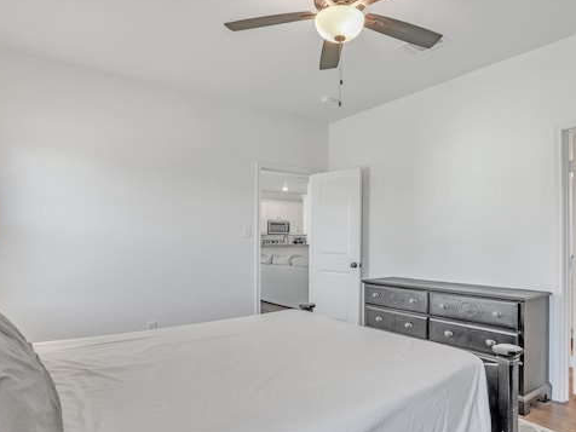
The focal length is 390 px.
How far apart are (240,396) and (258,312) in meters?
2.98

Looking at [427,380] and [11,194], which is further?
[11,194]

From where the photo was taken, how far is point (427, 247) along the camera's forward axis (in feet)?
12.2

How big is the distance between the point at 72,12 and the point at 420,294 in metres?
3.24

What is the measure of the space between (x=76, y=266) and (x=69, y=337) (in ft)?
1.89

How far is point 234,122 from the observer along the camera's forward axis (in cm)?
428

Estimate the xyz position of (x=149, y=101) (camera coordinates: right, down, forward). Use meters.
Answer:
(-1.28, -1.07, 3.81)

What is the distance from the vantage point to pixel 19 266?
3.19 meters

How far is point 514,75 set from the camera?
3.09m

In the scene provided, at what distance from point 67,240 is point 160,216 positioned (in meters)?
0.77

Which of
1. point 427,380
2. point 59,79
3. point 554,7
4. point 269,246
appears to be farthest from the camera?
point 269,246

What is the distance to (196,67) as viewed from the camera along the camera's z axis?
344 centimetres

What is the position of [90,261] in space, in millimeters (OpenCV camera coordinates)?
(-1674, 398, 3451)

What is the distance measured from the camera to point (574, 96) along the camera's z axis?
2.74 meters

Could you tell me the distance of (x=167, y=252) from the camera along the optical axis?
380cm

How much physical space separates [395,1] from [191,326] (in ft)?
7.61

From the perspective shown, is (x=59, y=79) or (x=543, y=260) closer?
(x=543, y=260)

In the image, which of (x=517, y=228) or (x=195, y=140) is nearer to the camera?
(x=517, y=228)

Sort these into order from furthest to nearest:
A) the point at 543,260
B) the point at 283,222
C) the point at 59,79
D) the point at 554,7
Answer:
the point at 283,222
the point at 59,79
the point at 543,260
the point at 554,7

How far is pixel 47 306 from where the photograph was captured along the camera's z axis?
3267mm

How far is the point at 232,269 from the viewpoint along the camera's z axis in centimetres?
415

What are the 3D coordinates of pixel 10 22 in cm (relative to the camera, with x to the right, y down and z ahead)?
(-185, -130, 283)

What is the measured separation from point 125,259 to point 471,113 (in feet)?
11.0
